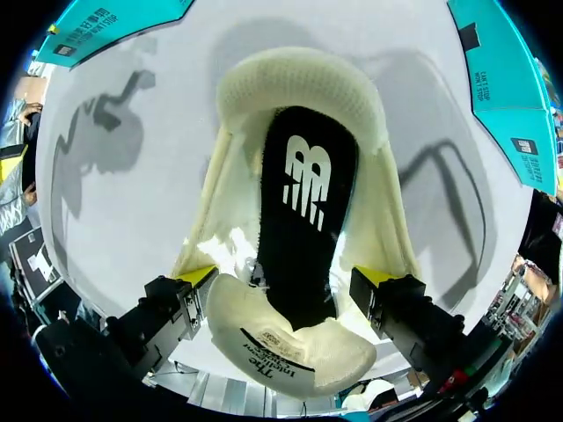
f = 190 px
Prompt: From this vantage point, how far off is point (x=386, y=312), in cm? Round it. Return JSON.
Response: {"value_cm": 6}

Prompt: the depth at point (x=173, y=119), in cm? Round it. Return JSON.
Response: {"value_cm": 15}

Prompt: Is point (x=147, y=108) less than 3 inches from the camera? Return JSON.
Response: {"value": false}

